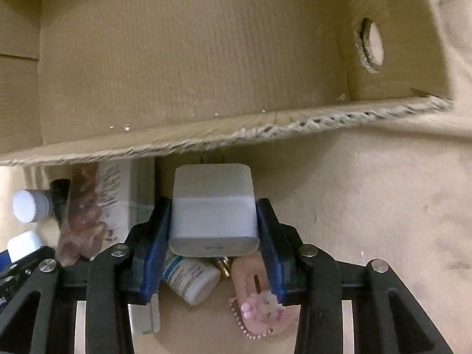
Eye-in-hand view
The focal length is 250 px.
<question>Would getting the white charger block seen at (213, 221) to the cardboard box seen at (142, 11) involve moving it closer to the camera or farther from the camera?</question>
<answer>Farther</answer>
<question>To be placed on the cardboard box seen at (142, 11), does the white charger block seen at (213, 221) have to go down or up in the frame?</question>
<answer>Up</answer>
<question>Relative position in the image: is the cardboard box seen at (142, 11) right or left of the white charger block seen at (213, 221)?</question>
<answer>Left</answer>
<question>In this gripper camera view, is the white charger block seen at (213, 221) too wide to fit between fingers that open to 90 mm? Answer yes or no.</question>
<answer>No</answer>
